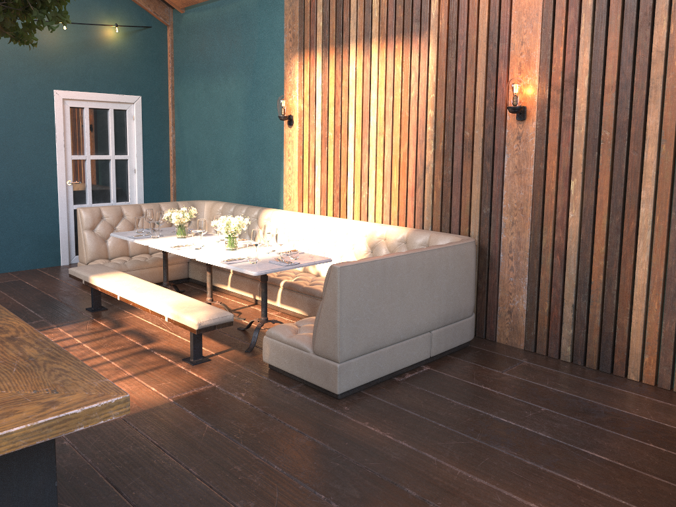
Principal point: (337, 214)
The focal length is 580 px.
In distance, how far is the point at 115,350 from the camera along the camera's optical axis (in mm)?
4455

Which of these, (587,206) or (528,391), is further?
(587,206)

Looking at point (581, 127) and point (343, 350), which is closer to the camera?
point (343, 350)

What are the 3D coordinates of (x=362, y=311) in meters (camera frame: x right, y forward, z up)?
(0.16, 3.70, -0.62)

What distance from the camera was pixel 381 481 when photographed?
9.10 feet

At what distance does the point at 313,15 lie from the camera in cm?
603

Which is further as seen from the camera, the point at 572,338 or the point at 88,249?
the point at 88,249

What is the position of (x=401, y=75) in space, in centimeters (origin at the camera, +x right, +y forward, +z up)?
(58, 528, 125)

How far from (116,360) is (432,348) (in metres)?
2.31

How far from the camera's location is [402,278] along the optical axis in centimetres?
395

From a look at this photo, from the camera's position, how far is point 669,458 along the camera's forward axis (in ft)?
9.90

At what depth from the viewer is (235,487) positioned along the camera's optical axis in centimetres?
271

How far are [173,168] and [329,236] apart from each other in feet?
11.7

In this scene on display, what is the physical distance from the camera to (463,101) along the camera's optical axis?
4833 mm

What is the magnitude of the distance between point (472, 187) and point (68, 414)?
13.1 ft

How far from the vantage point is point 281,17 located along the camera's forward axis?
649 cm

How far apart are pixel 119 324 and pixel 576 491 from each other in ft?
12.7

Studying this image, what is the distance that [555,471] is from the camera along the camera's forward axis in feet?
9.45

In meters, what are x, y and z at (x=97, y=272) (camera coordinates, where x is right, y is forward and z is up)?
(-2.20, 5.33, -0.53)

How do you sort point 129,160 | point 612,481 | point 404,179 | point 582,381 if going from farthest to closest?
point 129,160 > point 404,179 > point 582,381 > point 612,481

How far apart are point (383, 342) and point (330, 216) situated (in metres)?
2.25

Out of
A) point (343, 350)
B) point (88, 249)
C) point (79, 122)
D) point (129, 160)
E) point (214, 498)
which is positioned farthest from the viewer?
point (129, 160)

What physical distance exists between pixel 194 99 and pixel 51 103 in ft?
5.75
